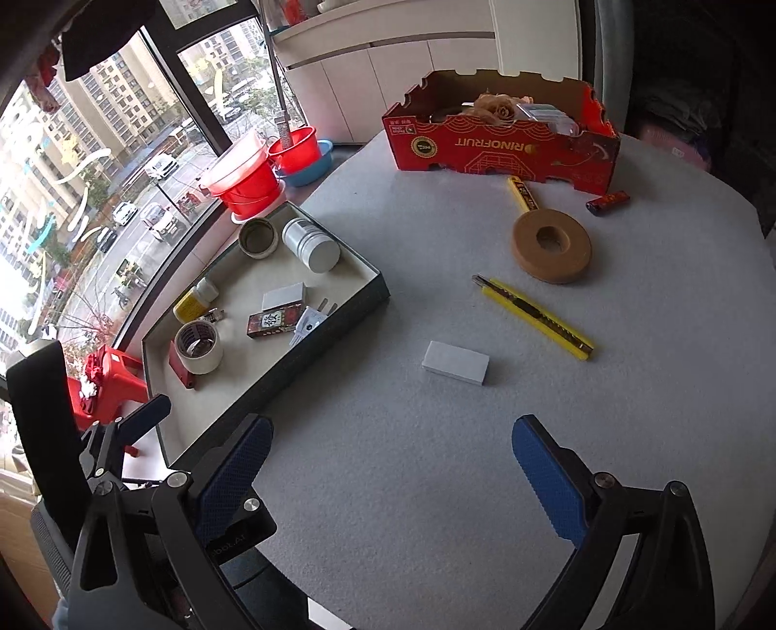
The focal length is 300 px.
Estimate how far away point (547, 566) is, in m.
0.142
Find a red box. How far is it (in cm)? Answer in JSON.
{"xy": [459, 143], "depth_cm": 30.6}
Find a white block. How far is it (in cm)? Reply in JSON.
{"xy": [461, 364], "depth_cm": 22.4}
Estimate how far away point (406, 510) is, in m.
0.192
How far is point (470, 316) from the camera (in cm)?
25.2
